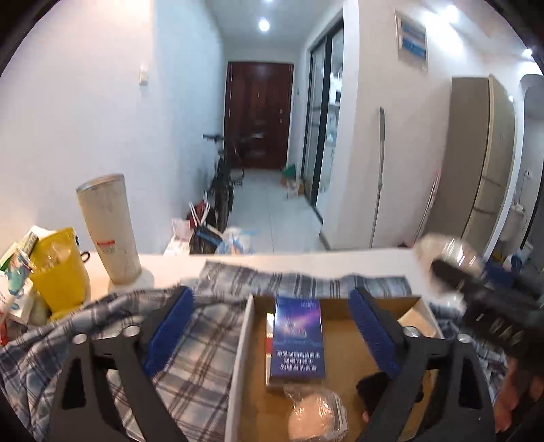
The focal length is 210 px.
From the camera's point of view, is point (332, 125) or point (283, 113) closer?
point (332, 125)

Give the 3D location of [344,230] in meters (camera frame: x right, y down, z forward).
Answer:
(0.547, 0.005, 1.516)

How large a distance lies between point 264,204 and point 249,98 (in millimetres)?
2237

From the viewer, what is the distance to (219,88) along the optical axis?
8.719 feet

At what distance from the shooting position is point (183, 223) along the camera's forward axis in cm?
147.5

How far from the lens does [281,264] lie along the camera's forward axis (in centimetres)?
36.8

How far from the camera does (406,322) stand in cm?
18.9

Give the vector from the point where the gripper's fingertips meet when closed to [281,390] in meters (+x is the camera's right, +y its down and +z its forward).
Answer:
(0.010, 0.128, 0.035)

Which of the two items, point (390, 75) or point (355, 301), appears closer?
point (355, 301)

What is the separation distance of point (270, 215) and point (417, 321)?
212.0cm

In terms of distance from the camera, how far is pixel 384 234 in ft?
5.151

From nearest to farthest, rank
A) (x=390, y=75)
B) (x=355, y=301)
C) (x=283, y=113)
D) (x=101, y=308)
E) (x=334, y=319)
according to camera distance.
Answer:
(x=355, y=301)
(x=101, y=308)
(x=334, y=319)
(x=390, y=75)
(x=283, y=113)

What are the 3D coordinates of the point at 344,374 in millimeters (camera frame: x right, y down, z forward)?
(81, 160, 181)

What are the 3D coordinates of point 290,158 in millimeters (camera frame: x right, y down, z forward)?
(334, -1281, 3634)

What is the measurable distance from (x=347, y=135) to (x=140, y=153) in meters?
1.315

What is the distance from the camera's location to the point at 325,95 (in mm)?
1931

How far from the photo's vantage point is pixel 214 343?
0.215 metres

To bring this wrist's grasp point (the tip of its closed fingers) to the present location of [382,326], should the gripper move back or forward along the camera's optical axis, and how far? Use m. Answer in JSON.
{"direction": "back", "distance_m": 0.061}

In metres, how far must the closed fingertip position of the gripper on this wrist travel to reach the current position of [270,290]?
0.182

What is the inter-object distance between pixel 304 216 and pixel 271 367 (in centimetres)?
221.0

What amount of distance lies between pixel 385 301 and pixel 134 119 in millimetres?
1210

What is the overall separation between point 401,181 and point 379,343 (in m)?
1.656

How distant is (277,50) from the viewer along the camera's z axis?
2794 mm

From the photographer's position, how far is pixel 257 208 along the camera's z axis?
2.405m

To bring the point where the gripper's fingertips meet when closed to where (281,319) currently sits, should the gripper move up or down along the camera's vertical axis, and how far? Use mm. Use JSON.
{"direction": "down", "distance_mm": 57}

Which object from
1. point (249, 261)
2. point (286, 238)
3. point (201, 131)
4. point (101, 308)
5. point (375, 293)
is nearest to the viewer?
point (101, 308)

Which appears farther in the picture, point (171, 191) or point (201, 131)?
point (201, 131)
